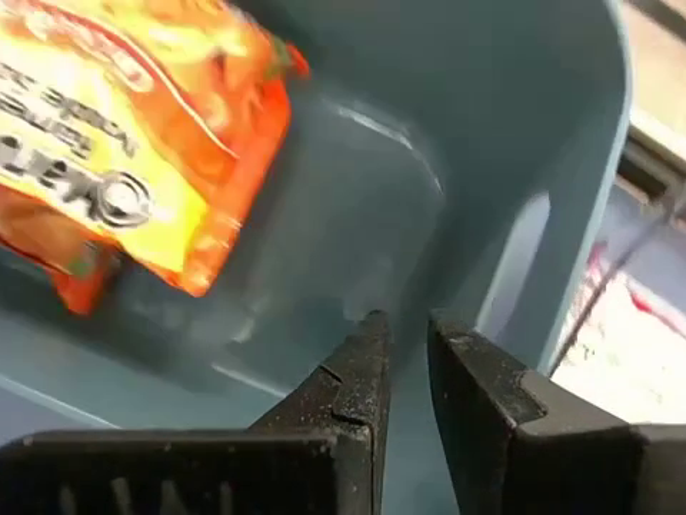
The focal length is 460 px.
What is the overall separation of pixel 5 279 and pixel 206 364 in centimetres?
9.4

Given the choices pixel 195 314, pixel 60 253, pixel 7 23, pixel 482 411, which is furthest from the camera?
pixel 195 314

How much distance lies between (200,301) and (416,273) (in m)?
0.10

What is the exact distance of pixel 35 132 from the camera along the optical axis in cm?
16.4

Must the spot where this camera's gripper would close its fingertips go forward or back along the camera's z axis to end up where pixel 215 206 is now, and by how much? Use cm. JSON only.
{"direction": "forward", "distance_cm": 7.7}

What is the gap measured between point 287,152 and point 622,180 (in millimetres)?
177

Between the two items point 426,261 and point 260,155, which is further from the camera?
point 426,261

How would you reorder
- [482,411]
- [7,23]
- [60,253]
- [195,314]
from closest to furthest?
[482,411] → [7,23] → [60,253] → [195,314]

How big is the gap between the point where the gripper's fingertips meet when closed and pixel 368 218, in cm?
12.9

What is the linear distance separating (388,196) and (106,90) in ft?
0.41

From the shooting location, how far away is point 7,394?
19.9cm

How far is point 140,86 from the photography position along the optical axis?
0.571ft

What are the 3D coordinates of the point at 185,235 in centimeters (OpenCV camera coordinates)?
(-5.8, -0.8, 17.8)

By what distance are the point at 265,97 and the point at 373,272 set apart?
92mm

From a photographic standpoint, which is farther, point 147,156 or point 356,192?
point 356,192

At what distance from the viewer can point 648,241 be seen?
0.776 feet

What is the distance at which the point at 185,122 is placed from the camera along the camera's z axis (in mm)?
178

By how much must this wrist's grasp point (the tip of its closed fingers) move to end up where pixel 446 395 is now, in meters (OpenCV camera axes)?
(0.001, 0.008, -0.020)

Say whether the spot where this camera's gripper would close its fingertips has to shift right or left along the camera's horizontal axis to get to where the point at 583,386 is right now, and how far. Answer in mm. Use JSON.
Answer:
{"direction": "right", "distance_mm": 101}

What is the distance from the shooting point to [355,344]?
86 mm

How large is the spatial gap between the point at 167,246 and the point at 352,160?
0.334 feet

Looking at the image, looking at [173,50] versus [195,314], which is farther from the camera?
[195,314]

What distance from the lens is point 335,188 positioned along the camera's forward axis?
23.4 cm

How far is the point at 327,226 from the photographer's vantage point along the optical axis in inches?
9.07

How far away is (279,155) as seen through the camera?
9.25 inches

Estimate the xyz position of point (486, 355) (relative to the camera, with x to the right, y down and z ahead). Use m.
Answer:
(0.025, 0.017, 0.080)

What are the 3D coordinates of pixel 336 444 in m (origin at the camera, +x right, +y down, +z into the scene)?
(0.000, 0.014, 0.036)
